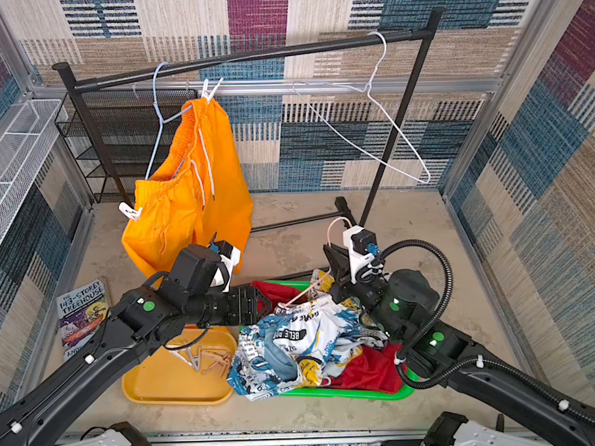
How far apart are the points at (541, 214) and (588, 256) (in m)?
0.149
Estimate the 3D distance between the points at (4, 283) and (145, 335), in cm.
56.9
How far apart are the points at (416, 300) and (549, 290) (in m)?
0.547
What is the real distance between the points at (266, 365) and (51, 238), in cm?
73.3
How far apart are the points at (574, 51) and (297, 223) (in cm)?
73.1
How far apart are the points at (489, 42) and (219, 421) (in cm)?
107.3
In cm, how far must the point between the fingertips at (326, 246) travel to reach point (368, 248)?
14.4
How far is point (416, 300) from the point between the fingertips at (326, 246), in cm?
22.7
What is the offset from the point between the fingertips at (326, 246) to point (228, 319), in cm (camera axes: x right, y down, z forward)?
-18.1, 12.0, -8.5
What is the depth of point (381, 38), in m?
0.640
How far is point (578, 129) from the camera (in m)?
0.758
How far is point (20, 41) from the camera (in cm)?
87.3
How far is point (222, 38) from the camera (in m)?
0.878
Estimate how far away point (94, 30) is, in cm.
85.6
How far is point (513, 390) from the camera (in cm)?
48.0
